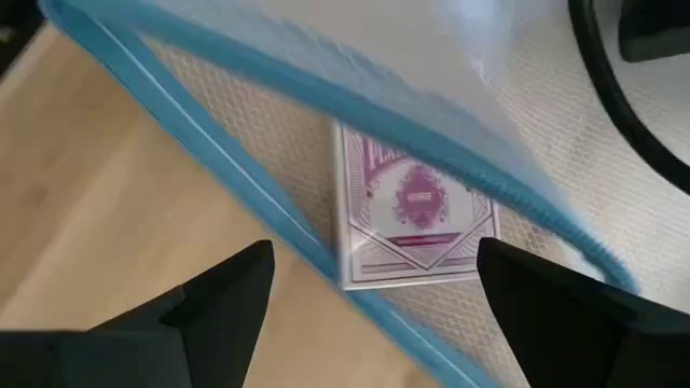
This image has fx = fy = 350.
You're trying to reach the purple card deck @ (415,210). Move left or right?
In the photo, the purple card deck @ (415,210) is found to the right of the gripper.
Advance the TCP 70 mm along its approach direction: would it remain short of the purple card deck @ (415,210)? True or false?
False
